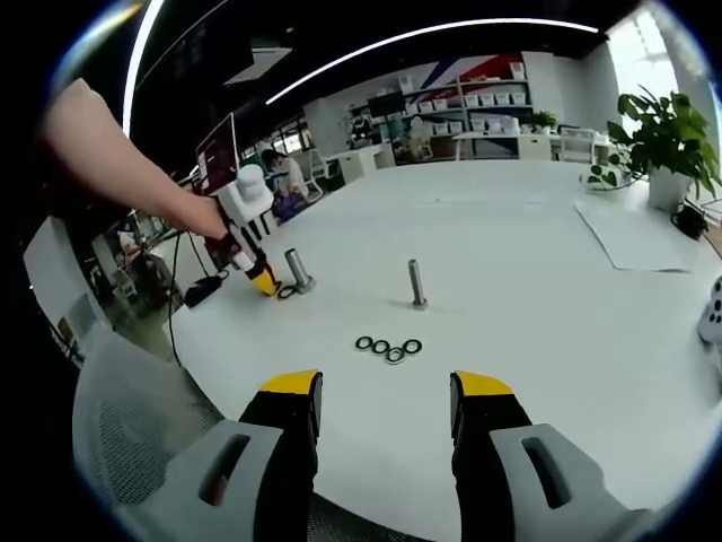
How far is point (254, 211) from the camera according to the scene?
0.30 m

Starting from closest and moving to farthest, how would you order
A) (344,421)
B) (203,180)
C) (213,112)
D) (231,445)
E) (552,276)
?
1. (231,445)
2. (344,421)
3. (552,276)
4. (203,180)
5. (213,112)

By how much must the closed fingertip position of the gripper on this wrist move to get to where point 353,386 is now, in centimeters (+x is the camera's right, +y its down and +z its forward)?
(-3.3, 5.4, 7.5)

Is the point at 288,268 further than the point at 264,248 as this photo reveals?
No

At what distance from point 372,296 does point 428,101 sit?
18.129 ft

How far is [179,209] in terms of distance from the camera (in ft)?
0.78

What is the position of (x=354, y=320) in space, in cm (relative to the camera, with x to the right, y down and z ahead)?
(-2.7, 6.1, 28.2)

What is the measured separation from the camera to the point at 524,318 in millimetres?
212

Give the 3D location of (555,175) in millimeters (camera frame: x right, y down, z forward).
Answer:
(591, -312, 581)

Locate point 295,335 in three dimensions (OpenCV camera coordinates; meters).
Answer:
(-0.104, 0.084, 0.282)

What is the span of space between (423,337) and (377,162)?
4084mm

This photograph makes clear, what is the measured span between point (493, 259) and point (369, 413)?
0.852 feet

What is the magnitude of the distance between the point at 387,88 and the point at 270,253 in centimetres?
566.6

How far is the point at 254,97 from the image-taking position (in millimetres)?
3592

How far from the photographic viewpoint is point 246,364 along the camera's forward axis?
0.25 meters

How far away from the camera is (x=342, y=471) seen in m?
0.13

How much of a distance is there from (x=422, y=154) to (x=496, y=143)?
1740 millimetres

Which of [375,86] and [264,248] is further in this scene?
[375,86]

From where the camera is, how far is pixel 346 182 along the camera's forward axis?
3.49 m

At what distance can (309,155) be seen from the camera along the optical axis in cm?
323.1

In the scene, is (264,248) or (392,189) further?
(392,189)

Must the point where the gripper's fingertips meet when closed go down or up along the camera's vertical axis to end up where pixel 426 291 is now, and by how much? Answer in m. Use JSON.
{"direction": "up", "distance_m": 0.028}

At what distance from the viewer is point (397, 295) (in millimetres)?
301

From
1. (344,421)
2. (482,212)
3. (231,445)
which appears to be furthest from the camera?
(482,212)

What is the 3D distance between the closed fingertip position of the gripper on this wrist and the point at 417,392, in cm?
7.8

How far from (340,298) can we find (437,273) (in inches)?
5.41

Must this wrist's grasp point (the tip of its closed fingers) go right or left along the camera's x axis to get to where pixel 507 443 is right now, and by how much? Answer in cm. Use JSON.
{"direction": "right", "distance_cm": 2.7}
